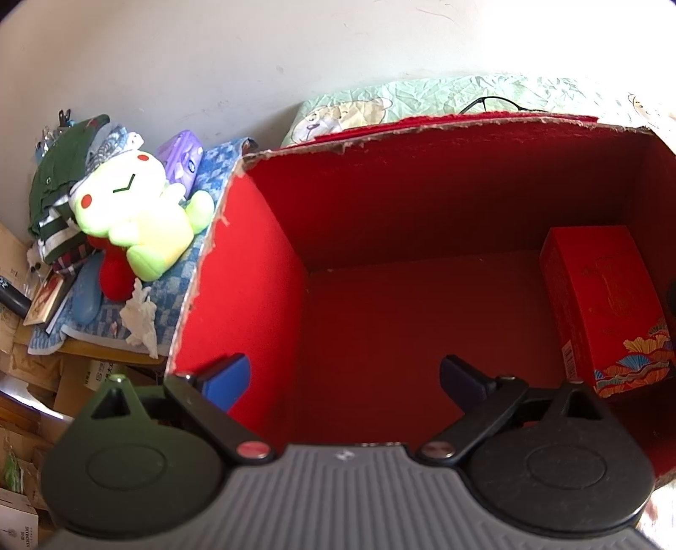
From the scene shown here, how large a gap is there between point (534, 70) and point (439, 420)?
22.52 inches

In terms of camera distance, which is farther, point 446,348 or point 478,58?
point 478,58

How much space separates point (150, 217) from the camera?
13.16 inches

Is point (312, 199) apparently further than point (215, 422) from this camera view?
Yes

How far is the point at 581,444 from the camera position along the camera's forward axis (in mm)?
52

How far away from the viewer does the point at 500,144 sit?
0.17m

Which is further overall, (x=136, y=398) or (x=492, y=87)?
(x=492, y=87)

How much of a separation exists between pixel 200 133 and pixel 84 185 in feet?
1.26

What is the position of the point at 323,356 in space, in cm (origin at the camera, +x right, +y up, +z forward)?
(-1.9, -5.7, 24.2)

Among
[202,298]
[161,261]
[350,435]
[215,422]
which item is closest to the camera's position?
[215,422]

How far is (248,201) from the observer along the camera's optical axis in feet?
0.63

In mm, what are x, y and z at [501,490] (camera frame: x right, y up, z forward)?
(30, -39, 45)

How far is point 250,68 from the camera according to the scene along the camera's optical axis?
18.99 inches

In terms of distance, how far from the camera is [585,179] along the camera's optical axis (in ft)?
0.57

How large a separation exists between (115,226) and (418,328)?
356mm

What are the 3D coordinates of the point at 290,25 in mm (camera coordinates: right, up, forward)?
(-102, 463, 417)

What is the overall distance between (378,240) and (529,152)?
0.13m

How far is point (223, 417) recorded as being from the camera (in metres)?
0.07

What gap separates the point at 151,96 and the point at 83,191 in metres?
0.38

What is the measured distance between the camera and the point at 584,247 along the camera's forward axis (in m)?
0.18

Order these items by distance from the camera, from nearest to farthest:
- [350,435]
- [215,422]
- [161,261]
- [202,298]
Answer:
[215,422] < [202,298] < [350,435] < [161,261]

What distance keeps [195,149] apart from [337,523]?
0.62m

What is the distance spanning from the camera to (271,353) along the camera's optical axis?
0.679 feet
